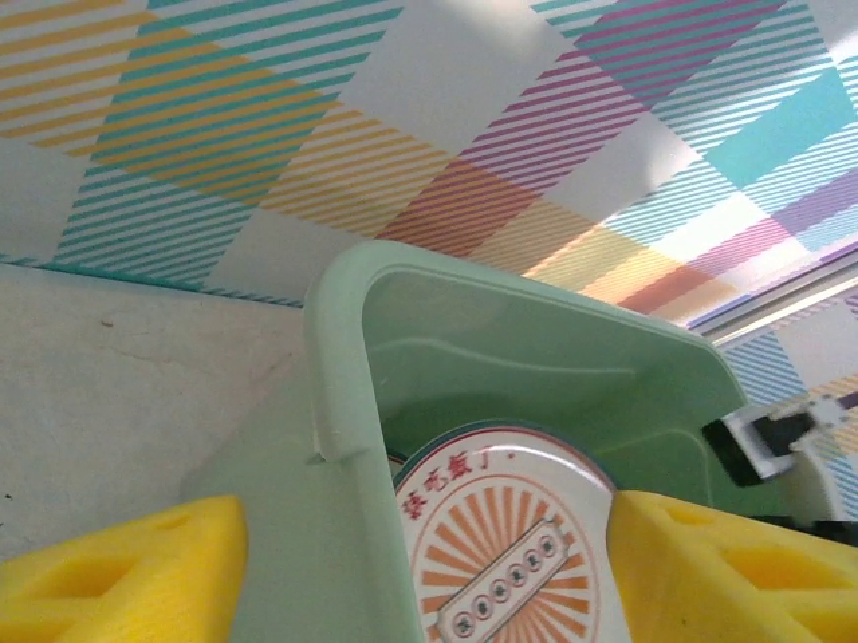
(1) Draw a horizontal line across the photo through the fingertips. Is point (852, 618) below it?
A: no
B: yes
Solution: B
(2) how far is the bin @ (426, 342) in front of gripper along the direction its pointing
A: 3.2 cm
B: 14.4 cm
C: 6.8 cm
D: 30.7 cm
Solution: B
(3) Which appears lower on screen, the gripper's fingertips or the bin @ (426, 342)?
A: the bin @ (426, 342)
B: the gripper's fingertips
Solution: B
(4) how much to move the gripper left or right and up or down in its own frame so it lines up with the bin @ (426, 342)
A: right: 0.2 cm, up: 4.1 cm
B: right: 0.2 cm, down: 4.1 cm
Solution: B
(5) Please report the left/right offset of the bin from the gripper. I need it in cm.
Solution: right: 0.2 cm
